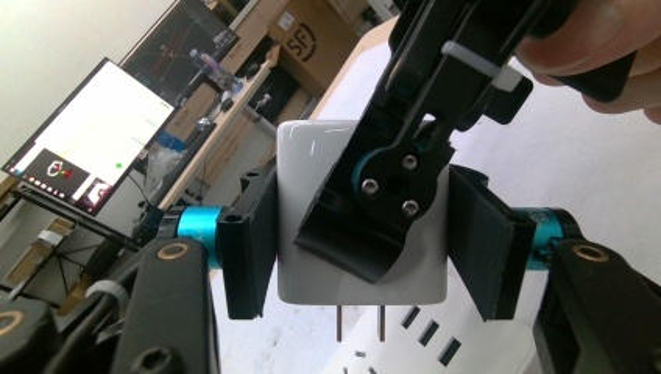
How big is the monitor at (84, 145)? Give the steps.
True size ≈ 59.4 cm
Endpoints: (47, 193), (134, 82)
Size in pixels = √((134 - 47)² + (193 - 82)²) = 141 px
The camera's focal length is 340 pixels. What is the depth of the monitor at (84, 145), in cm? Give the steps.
Depth = focal length · true size / size in pixels = 340 · 59.4 / 141 = 143.2 cm
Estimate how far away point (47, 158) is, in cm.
136.8
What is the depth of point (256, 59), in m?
2.372
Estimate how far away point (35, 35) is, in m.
2.043
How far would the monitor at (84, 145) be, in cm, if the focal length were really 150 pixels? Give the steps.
Depth = focal length · true size / size in pixels = 150 · 59.4 / 141 = 63.2 cm
